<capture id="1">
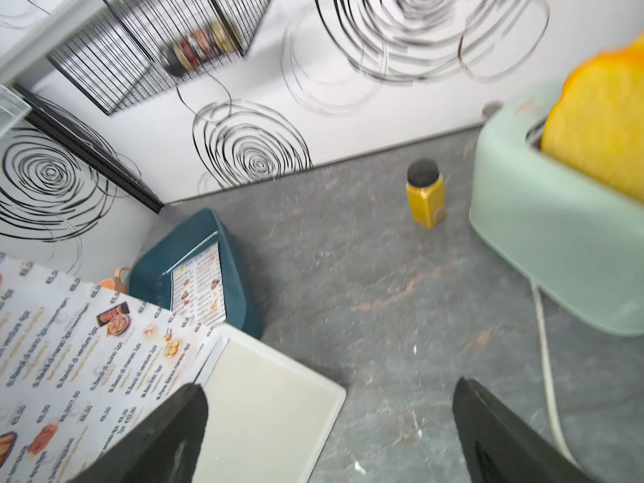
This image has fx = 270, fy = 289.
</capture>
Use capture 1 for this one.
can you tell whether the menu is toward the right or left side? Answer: left
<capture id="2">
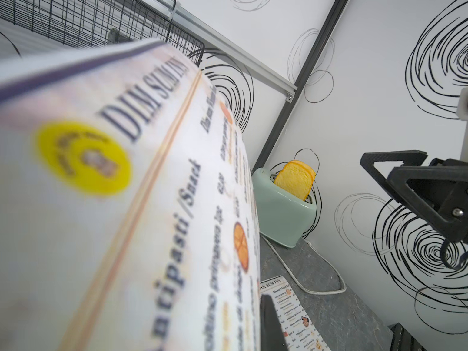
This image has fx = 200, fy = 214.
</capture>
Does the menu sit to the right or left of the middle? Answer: right
